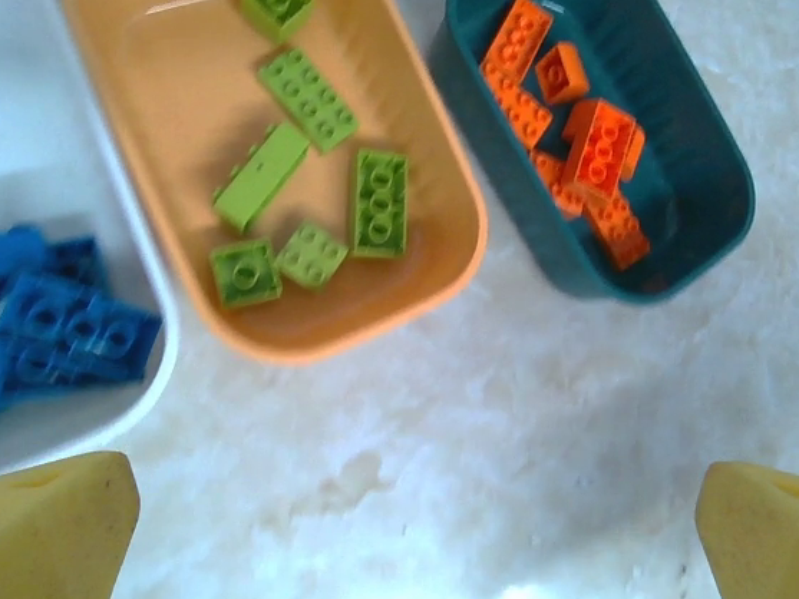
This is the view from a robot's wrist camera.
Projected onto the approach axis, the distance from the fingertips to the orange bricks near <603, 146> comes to 316mm.
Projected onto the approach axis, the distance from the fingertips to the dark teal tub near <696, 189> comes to 342mm.
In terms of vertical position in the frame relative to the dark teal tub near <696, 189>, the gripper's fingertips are further down.
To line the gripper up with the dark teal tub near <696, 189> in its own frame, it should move 209mm to the right and 52mm down.
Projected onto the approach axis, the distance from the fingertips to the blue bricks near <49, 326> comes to 142mm.
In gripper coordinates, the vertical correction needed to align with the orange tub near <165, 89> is 28mm up.
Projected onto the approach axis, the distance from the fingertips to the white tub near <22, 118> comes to 240mm.
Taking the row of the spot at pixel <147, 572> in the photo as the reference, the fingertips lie above it.
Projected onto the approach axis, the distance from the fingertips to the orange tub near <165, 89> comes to 276mm.
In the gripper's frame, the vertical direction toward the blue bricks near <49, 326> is down.
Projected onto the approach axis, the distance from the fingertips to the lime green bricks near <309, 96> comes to 294mm.
